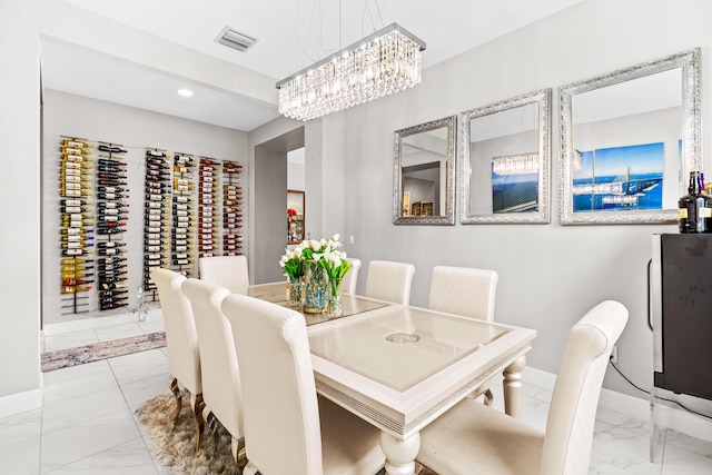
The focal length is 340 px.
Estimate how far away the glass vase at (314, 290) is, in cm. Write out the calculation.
Opposite edges: (316, 260), (315, 314)
Real span ≈ 31.1 cm
Apparent span = √((316 − 315)² + (314 − 260)²) = 54 px
Depth = focal length × real span ÷ apparent span = 340 × 31.1 ÷ 54 = 195.8 cm
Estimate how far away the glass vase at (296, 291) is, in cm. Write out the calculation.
Opposite edges: (300, 276), (299, 310)
Real span ≈ 21.3 cm
Apparent span = √((300 − 299)² + (310 − 276)²) = 34 px
Depth = focal length × real span ÷ apparent span = 340 × 21.3 ÷ 34 = 213.0 cm
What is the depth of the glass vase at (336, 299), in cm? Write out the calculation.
Opposite edges: (335, 278), (335, 316)
Real span ≈ 22.0 cm
Apparent span = 316 − 278 = 38 px
Depth = focal length × real span ÷ apparent span = 340 × 22.0 ÷ 38 = 196.8 cm
